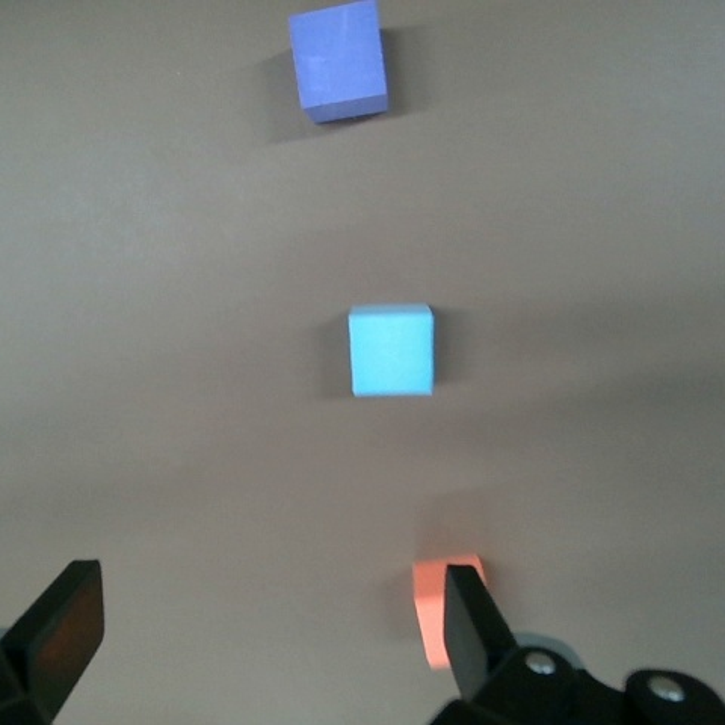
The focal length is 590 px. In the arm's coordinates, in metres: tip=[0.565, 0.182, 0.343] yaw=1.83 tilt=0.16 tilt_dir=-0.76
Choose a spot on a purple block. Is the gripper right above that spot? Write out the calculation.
Purple block: pixel (342, 59)
Spot straight below the gripper: (349, 369)
Gap right in the image ~ -0.004 m
Gap up in the image ~ 0.215 m
Image right, in the arm's axes = (cos(yaw), sin(yaw)) = (cos(1.83), sin(1.83)) = (-0.256, 0.967)
Image up, in the arm's axes = (-sin(yaw), cos(yaw)) = (-0.967, -0.256)
Move = gap right * image right + gap up * image up = -0.004 * (-0.256, 0.967) + 0.215 * (-0.967, -0.256) = (-0.207, -0.059) m
New position = tip + move = (0.565, 0.182) + (-0.207, -0.059) = (0.358, 0.123) m
Length of the move = sqrt((-0.207)**2 + (-0.059)**2) = 0.215 m
Lined up (within 0.02 m)? 0.215 >= 0.02, so no
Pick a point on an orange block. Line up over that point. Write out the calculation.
Orange block: pixel (432, 604)
Spot straight below the gripper: (349, 369)
Gap right in the image ~ 0.067 m
Gap up in the image ~ -0.201 m
Image right, in the arm's axes = (cos(yaw), sin(yaw)) = (cos(1.83), sin(1.83)) = (-0.256, 0.967)
Image up, in the arm's axes = (-sin(yaw), cos(yaw)) = (-0.967, -0.256)
Move = gap right * image right + gap up * image up = 0.067 * (-0.256, 0.967) + (-0.201) * (-0.967, -0.256) = (0.177, 0.116) m
New position = tip + move = (0.565, 0.182) + (0.177, 0.116) = (0.742, 0.298) m
Length of the move = sqrt(0.177**2 + 0.116**2) = 0.212 m
Lined up before moving (within 0.02 m)? 0.212 >= 0.02, so no
